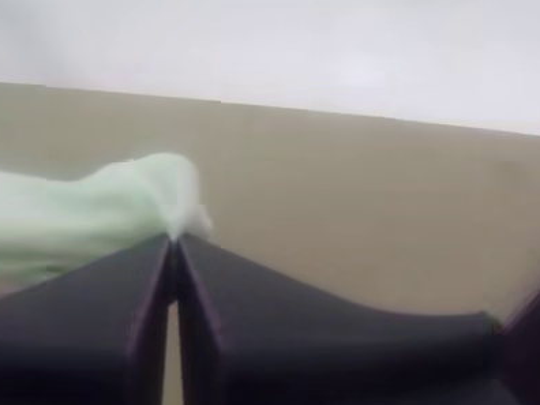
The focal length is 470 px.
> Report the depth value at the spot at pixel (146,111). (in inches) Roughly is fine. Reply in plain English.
In camera coordinates, the spot at pixel (146,111) has a depth of 18 inches.
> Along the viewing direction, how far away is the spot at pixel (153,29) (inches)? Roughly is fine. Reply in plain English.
The spot at pixel (153,29) has a depth from the camera of 21 inches.
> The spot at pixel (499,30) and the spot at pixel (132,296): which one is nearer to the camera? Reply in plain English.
Of the spot at pixel (499,30) and the spot at pixel (132,296), the lower depth value goes to the spot at pixel (132,296).
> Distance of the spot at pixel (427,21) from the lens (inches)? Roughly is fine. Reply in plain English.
The spot at pixel (427,21) lies at roughly 17 inches from the camera.
